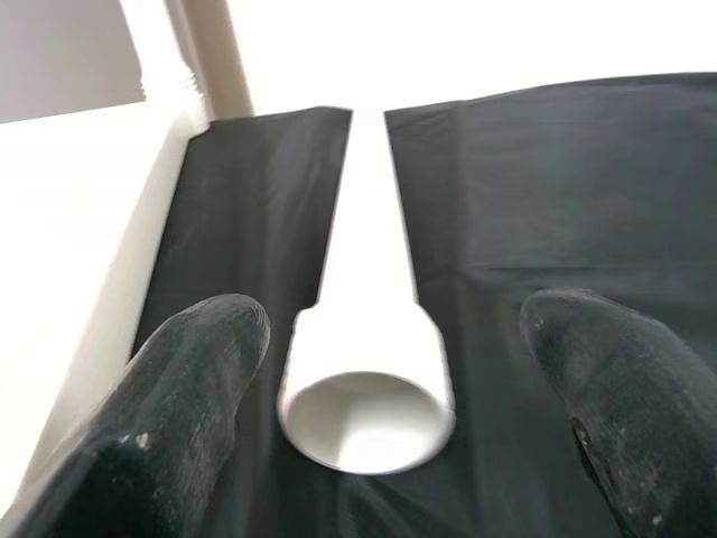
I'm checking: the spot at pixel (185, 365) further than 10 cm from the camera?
No.
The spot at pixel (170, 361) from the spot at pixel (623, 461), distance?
Around 6.8 cm.
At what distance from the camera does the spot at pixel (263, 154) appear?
Around 32.1 cm.
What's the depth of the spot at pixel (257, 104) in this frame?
Around 44.8 cm.
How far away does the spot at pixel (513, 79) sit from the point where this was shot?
Around 41.4 cm.
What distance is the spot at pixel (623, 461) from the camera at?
Around 6.7 cm.
